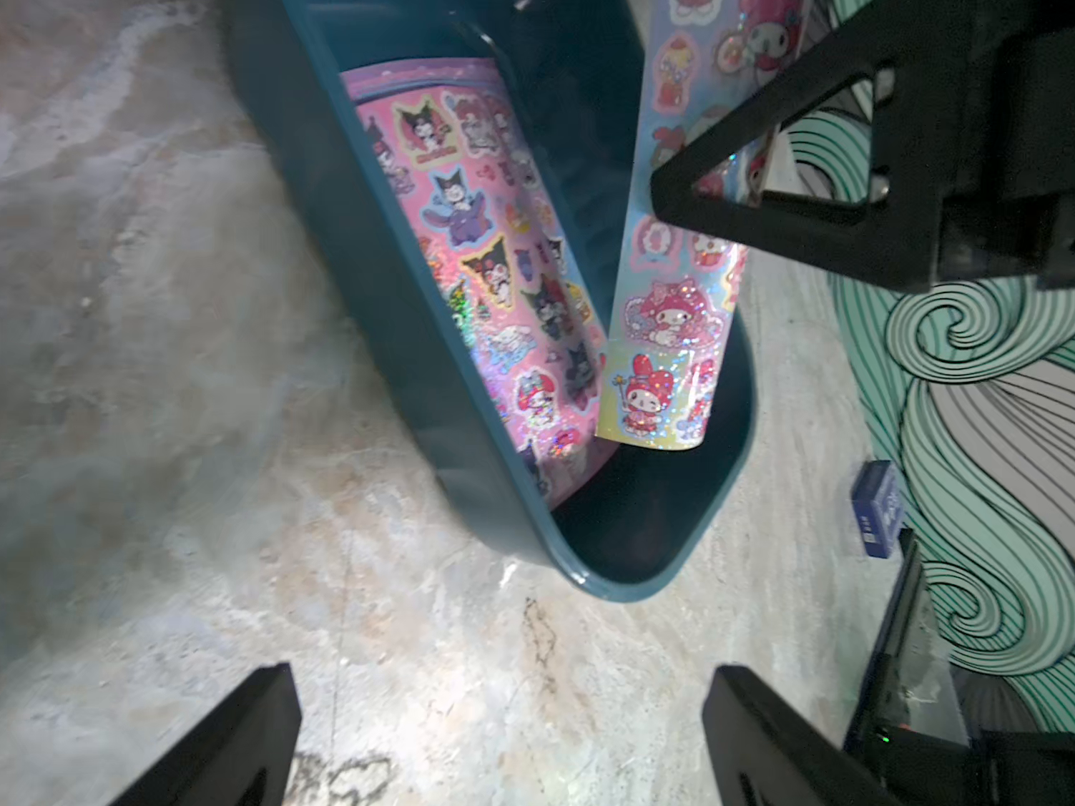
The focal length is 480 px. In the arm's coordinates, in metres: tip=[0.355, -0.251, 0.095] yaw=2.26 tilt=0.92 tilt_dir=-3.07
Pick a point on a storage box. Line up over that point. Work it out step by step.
Storage box: at (307, 27)
Spot straight below the gripper: (344, 624)
Error right in the image ≈ -0.046 m
Error up in the image ≈ 0.135 m
Image right, in the arm's axes = (cos(yaw), sin(yaw)) = (cos(2.26), sin(2.26)) = (-0.636, 0.772)
Image up, in the arm's axes = (-sin(yaw), cos(yaw)) = (-0.772, -0.636)
Move = error right × image right + error up × image up = -0.046 × (-0.636, 0.772) + 0.135 × (-0.772, -0.636) = (-0.075, -0.121) m
New position = tip + move = (0.355, -0.251) + (-0.075, -0.121) = (0.280, -0.372) m
Length of the move = √((-0.075)² + (-0.121)²) = 0.142 m
Lined up already (within 0.02 m)? 0.142 ≥ 0.02, so no
